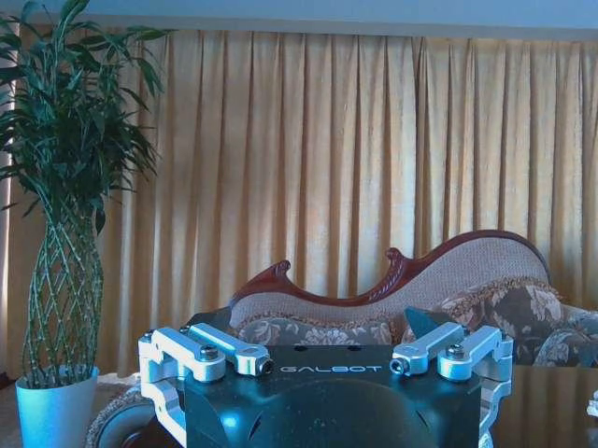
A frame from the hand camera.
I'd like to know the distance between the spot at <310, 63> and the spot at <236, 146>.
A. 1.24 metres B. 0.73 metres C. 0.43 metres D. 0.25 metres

B. 0.73 metres

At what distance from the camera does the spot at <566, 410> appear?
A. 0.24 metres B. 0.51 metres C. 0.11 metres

B. 0.51 metres

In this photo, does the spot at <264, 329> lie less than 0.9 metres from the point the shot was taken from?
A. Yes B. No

B. No

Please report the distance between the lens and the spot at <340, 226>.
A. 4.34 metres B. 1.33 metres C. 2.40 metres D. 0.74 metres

C. 2.40 metres

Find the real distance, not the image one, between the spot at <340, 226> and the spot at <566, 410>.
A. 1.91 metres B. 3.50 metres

A. 1.91 metres

